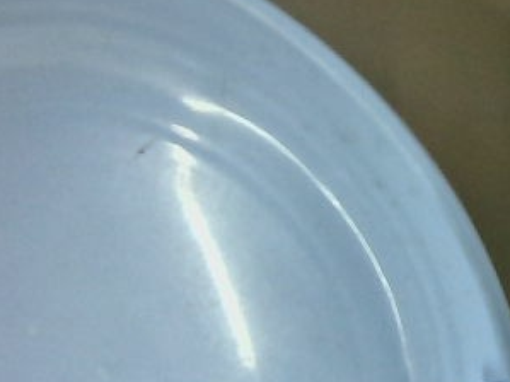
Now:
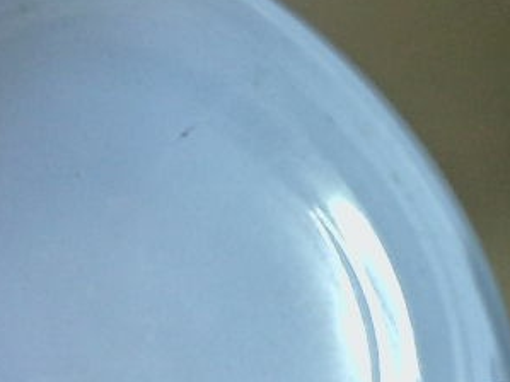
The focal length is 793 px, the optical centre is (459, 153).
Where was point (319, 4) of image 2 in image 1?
out of view
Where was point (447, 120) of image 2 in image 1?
out of view
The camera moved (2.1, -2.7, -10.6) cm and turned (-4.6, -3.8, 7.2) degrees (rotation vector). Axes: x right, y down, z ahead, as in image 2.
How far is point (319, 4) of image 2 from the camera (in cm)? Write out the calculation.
Same point in image 1: out of view, so can't triangulate
Depth by eye ≈ 25.2 cm
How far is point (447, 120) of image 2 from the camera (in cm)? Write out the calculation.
Same point in image 1: out of view, so can't triangulate
Depth by eye ≈ 26.3 cm
